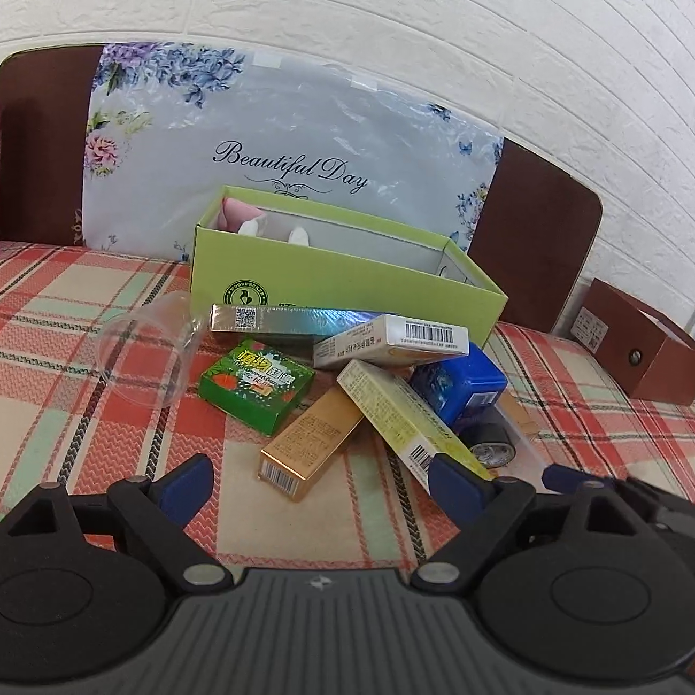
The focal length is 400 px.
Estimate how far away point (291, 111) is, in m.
0.355
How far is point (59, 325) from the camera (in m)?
0.273
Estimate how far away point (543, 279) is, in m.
0.501
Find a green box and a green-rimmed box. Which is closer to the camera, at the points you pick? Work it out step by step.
Green box: at (255, 384), depth: about 25.6 cm
Green-rimmed box: at (362, 261), depth: about 29.8 cm
Compare the depths: 25.6 < 29.8
Closer: green box
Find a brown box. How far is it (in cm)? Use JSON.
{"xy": [653, 360], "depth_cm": 40.0}
